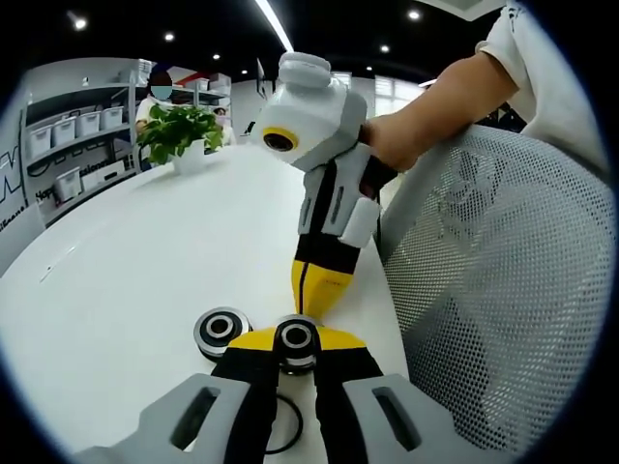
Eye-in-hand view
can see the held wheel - Yes
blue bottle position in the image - Not found
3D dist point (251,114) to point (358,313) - 570.6 centimetres
